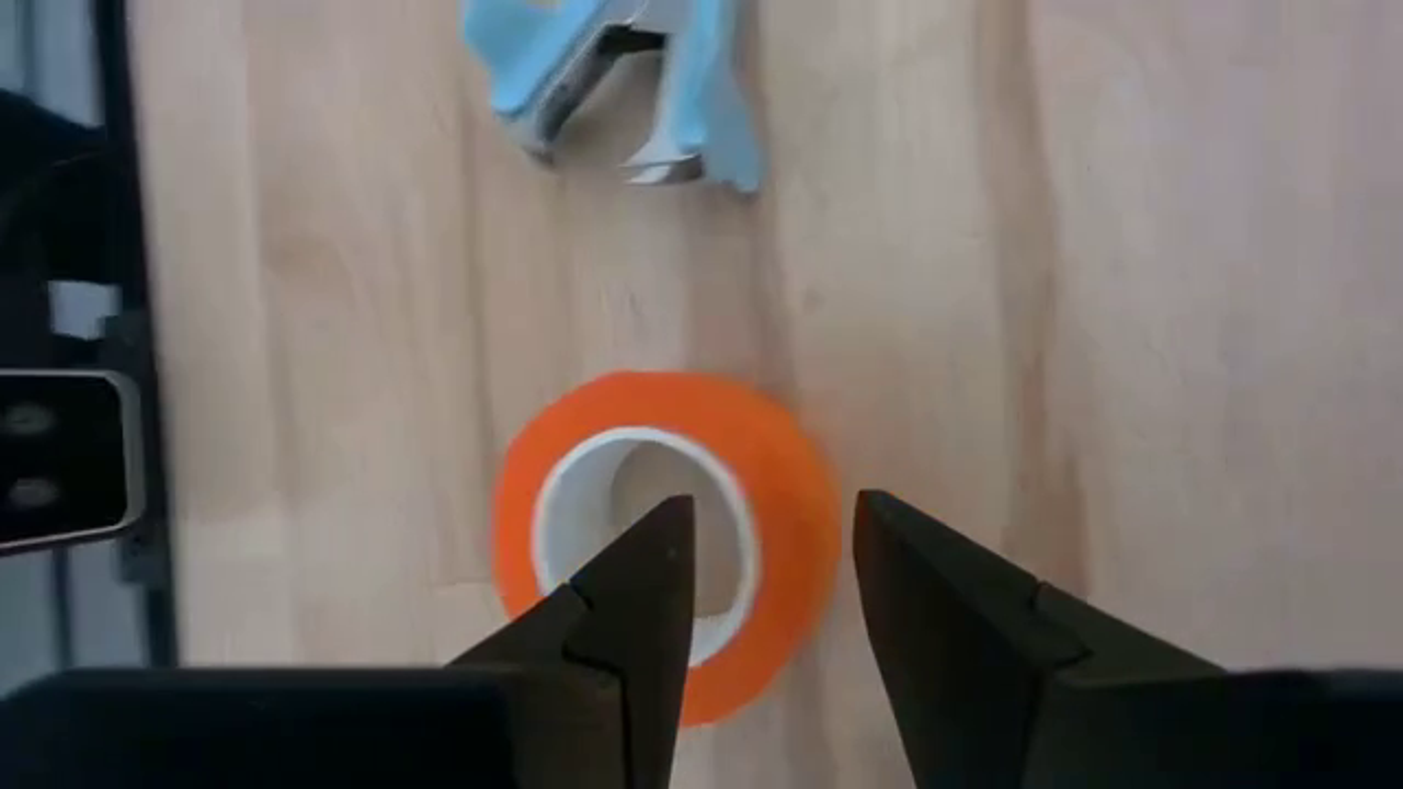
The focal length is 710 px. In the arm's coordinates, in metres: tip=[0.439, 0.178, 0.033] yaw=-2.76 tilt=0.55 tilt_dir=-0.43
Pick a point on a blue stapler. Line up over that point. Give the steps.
Blue stapler: pixel (549, 51)
Where the gripper would land: (796, 508)
Offset right in the image: about -0.041 m
Offset up in the image: about 0.081 m
Image right, in the arm's axes = (cos(yaw), sin(yaw)) = (cos(-2.76), sin(-2.76)) = (-0.928, -0.372)
Image up, in the arm's axes = (-sin(yaw), cos(yaw)) = (0.372, -0.928)
Move = offset right * image right + offset up * image up = -0.041 * (-0.928, -0.372) + 0.081 * (0.372, -0.928) = (0.068, -0.060) m
Target = tip + move = (0.439, 0.178) + (0.068, -0.060) = (0.507, 0.118) m
Length of the move = sqrt(0.068^2 + (-0.060)^2) = 0.091 m
Lined up before moving (within 0.02 m)? 0.091 >= 0.02, so no
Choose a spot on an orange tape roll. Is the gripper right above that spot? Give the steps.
Orange tape roll: pixel (689, 413)
Where the gripper would land: (796, 508)
Offset right in the image: about -0.018 m
Offset up in the image: about 0.016 m
Image right, in the arm's axes = (cos(yaw), sin(yaw)) = (cos(-2.76), sin(-2.76)) = (-0.928, -0.372)
Image up, in the arm's axes = (-sin(yaw), cos(yaw)) = (0.372, -0.928)
Move = offset right * image right + offset up * image up = -0.018 * (-0.928, -0.372) + 0.016 * (0.372, -0.928) = (0.023, -0.008) m
Target = tip + move = (0.439, 0.178) + (0.023, -0.008) = (0.462, 0.170) m
Length of the move = sqrt(0.023^2 + (-0.008)^2) = 0.024 m
Lined up (within 0.02 m)? 0.024 >= 0.02, so no
